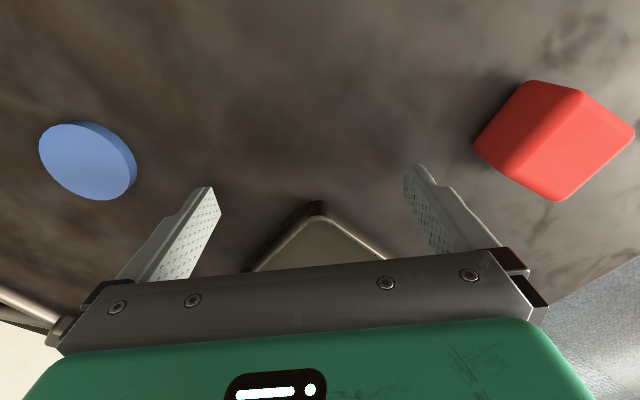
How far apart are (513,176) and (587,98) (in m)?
0.041

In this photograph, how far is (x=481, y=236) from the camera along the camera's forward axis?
9.9cm

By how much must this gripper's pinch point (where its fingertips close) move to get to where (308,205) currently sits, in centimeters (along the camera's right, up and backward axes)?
(0.0, -0.9, -1.1)

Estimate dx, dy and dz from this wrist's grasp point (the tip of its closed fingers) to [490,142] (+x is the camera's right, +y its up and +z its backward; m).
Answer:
(0.098, 0.025, 0.016)

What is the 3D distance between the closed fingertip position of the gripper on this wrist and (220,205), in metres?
0.064

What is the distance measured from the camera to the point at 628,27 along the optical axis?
136 mm

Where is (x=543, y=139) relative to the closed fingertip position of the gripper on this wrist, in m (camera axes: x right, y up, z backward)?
(0.108, 0.022, 0.039)

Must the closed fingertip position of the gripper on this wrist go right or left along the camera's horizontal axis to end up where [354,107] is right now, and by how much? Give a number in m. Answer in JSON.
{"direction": "right", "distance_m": 0.026}

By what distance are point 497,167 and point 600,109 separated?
0.143 feet

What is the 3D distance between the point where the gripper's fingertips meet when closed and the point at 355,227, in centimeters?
4.2

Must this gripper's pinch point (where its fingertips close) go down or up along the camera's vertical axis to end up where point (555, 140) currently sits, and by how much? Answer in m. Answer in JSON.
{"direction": "up", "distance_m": 0.021}

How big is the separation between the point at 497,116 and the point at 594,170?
0.050m

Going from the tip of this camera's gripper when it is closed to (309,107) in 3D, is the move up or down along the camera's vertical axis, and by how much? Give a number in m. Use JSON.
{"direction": "up", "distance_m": 0.045}

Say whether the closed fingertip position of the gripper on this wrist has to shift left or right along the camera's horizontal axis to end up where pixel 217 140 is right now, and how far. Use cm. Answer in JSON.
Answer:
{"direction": "left", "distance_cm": 5.3}

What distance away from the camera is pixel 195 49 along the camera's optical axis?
5.44 inches

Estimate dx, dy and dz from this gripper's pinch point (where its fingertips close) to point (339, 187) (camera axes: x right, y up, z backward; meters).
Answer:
(0.019, 0.002, -0.016)

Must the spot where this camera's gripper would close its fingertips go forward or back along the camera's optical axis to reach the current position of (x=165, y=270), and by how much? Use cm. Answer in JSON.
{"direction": "back", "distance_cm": 5.4}

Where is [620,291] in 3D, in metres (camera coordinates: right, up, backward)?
(1.531, -0.466, -1.417)

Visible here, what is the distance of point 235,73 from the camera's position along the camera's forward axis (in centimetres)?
14.4

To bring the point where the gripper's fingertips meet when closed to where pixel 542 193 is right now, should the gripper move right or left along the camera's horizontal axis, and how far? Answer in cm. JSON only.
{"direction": "right", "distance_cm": 12.1}
